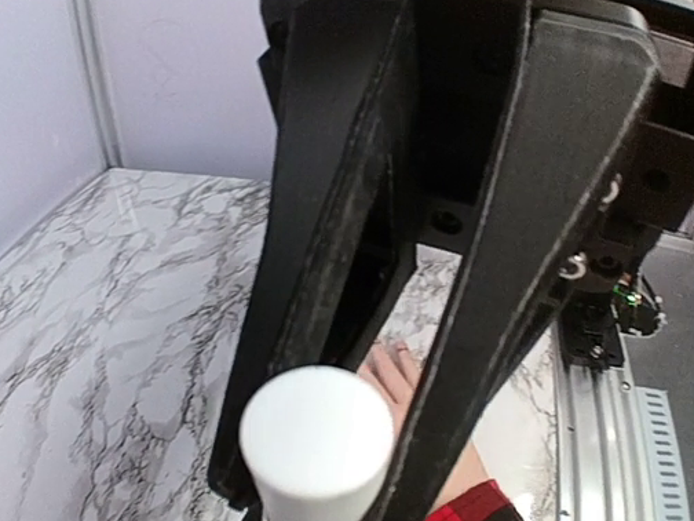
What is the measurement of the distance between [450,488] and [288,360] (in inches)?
10.45

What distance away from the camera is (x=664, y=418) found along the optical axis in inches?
13.99

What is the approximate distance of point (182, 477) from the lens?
31.6 cm

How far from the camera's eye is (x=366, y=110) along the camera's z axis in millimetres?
64

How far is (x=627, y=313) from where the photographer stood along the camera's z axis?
465mm

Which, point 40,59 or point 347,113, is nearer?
point 347,113

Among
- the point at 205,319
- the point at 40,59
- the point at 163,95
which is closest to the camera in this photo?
the point at 205,319

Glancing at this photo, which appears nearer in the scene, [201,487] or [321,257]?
[321,257]

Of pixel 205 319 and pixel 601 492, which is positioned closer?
pixel 601 492

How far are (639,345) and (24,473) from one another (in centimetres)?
61.0

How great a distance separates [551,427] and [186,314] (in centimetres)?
36.7

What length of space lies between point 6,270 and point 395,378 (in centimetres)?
52.6

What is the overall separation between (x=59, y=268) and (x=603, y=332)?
2.108 feet

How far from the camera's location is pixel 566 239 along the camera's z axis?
5.2cm

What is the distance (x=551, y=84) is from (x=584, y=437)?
15.11 inches

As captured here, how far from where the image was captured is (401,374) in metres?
0.38

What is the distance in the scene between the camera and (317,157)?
0.207 ft

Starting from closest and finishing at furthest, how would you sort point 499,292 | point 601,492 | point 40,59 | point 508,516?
point 499,292 < point 508,516 < point 601,492 < point 40,59

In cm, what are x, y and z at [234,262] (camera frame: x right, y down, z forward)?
(-13.0, 0.2, 52.9)

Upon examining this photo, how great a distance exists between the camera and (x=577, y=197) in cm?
5.2

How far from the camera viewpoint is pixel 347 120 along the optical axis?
0.06 metres

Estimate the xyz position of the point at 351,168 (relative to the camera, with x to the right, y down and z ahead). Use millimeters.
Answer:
(1, -13, 63)

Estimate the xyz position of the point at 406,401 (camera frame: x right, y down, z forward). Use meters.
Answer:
(0.047, 0.108, 0.346)
